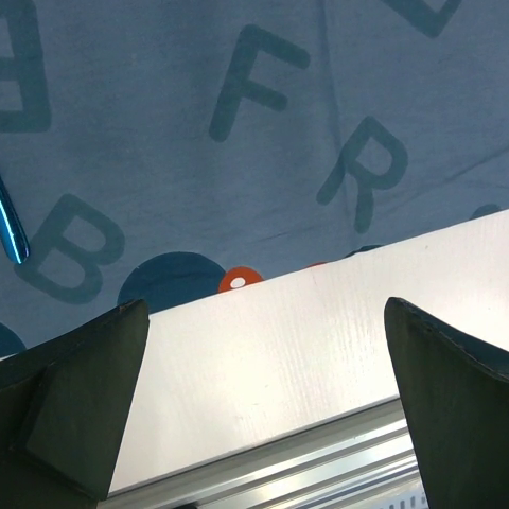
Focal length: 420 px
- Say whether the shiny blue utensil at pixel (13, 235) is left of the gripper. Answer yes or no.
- yes
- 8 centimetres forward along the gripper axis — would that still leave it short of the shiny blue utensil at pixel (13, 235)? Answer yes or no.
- no
